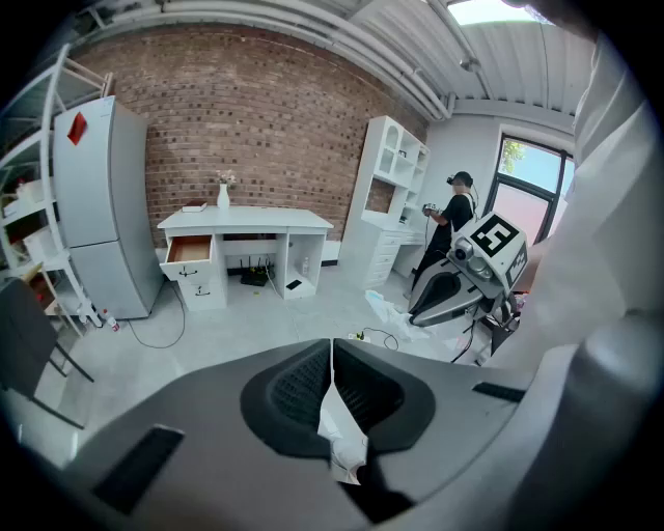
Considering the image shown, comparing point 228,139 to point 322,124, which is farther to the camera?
point 322,124

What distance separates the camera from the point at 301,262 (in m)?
1.958

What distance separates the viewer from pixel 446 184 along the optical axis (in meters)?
2.132

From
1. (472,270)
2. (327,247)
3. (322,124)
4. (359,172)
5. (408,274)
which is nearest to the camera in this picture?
(472,270)

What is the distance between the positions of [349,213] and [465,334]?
235.5cm

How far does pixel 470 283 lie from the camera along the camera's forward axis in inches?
7.11

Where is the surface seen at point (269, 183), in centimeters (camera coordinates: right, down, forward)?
(-72.2, -89.2, 154.1)

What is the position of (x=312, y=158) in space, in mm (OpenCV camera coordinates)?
(-261, -1246, 1631)

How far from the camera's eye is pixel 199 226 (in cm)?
86.2

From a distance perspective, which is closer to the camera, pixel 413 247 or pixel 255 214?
pixel 255 214

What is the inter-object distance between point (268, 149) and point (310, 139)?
498 millimetres

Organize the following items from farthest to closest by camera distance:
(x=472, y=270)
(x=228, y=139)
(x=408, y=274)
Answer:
1. (x=408, y=274)
2. (x=228, y=139)
3. (x=472, y=270)

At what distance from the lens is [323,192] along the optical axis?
75.92 inches

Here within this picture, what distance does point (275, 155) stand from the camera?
141.7 centimetres

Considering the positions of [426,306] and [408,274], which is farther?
[408,274]

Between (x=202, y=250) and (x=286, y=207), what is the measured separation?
1.064 m

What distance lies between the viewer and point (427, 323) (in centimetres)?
19.0

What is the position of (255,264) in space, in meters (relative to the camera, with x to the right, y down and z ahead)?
(-0.977, 0.012, 1.816)

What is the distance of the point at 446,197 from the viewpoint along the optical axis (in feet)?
7.134

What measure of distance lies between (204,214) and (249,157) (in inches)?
29.28

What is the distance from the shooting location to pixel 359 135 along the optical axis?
1.730 meters

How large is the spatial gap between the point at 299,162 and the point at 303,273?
1.314 meters

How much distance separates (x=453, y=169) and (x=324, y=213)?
2.271 m
